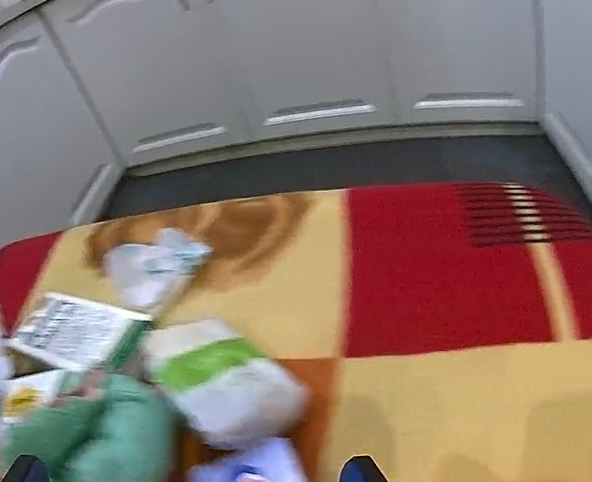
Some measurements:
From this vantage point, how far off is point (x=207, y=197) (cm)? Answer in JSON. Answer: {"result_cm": 136.6}
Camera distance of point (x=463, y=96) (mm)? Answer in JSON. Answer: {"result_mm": 1287}
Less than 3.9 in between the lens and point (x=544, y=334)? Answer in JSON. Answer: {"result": false}
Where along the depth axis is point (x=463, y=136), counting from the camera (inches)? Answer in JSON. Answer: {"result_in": 54.1}
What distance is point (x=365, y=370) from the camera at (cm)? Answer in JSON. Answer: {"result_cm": 23.2}
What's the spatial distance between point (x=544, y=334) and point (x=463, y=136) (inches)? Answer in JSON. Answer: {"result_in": 50.1}
